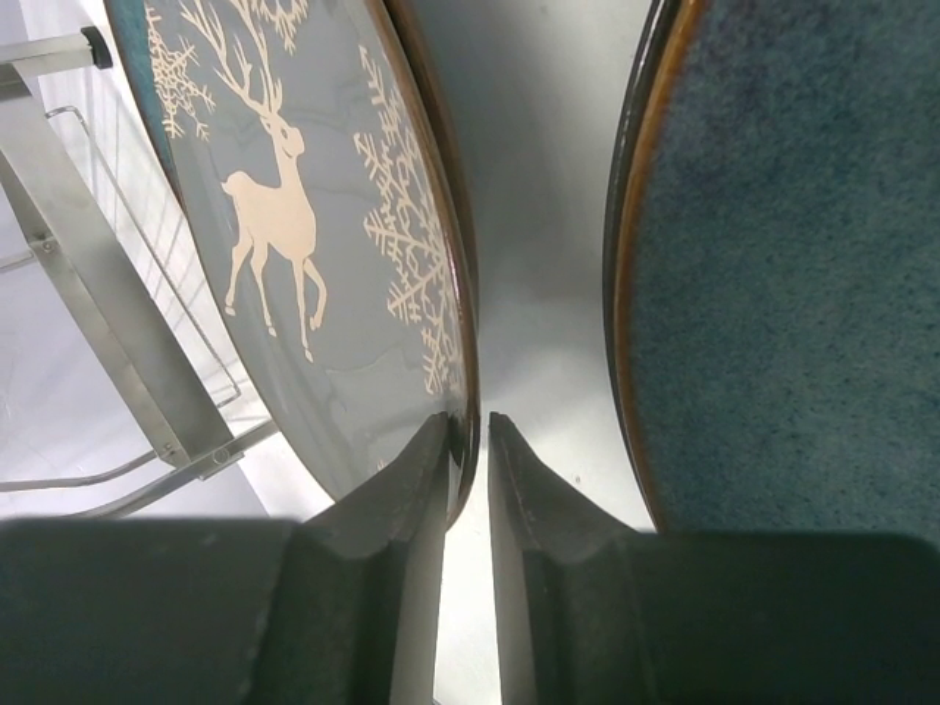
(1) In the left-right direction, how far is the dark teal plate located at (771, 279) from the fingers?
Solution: Right by 1.7 in.
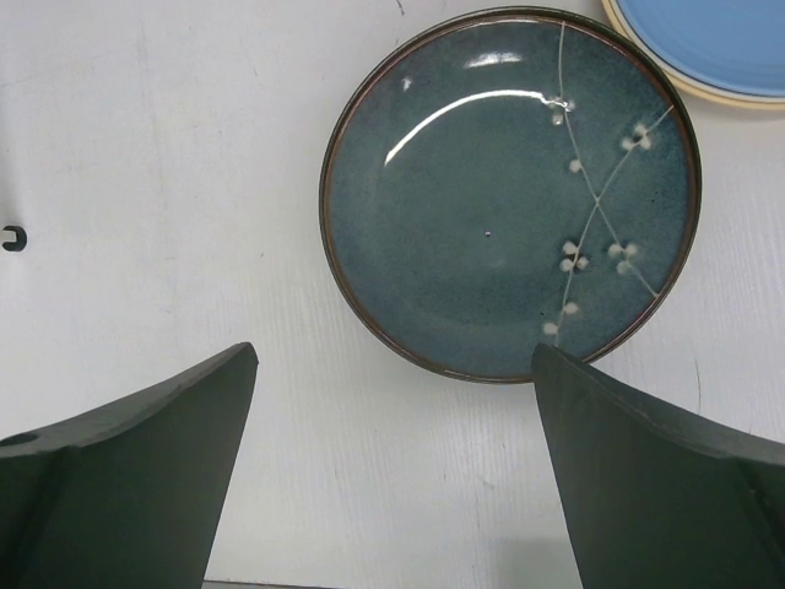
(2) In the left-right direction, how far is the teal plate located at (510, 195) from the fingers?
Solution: Right by 2.9 in.
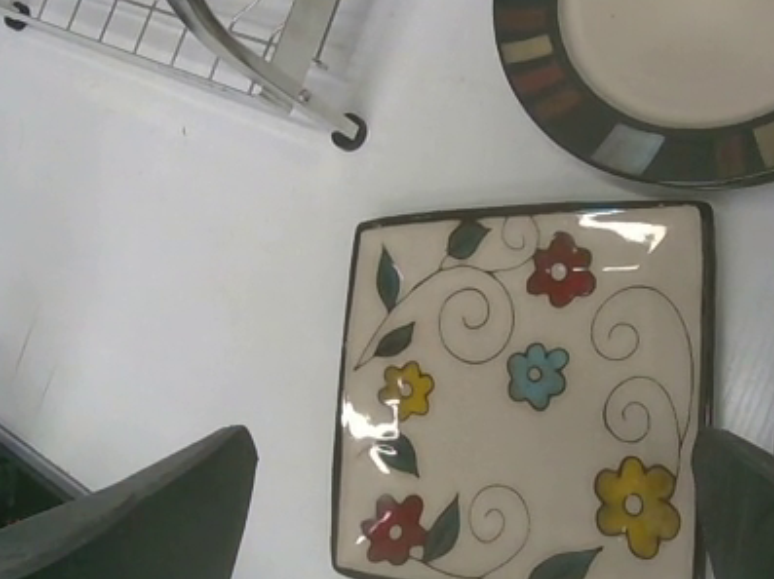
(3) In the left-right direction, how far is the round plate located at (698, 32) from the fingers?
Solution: Right by 4.4 in.
